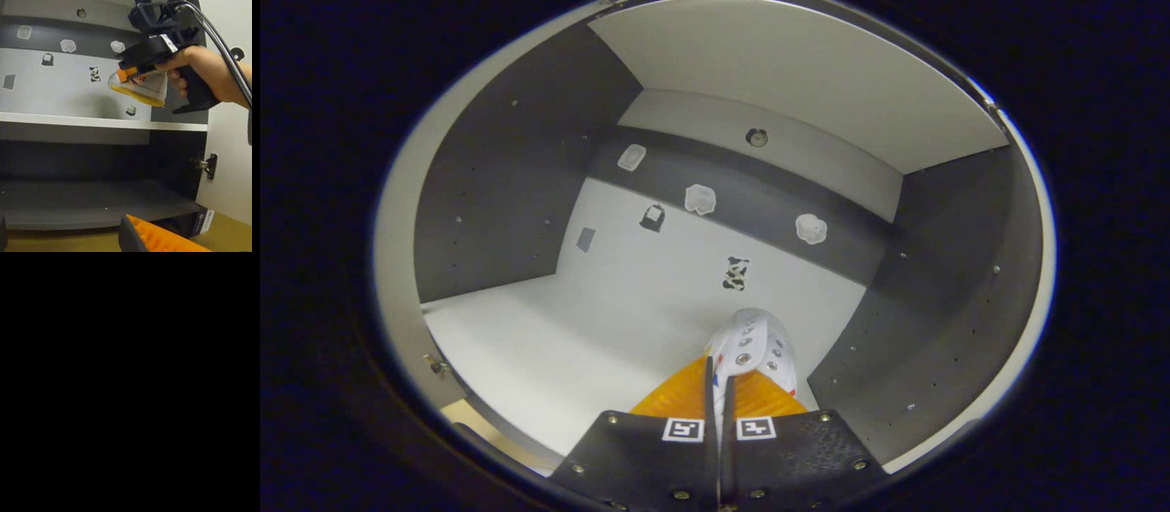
The shoe cabinet near <94, 134> appears at a camera distance of 63.3 centimetres.
Between the spot at pixel <26, 240> and the spot at pixel <151, 131>, the one more in the foreground is the spot at pixel <26, 240>.
Comparing the spot at pixel <26, 36> with the spot at pixel <179, 214>, the object at greater depth is the spot at pixel <26, 36>.
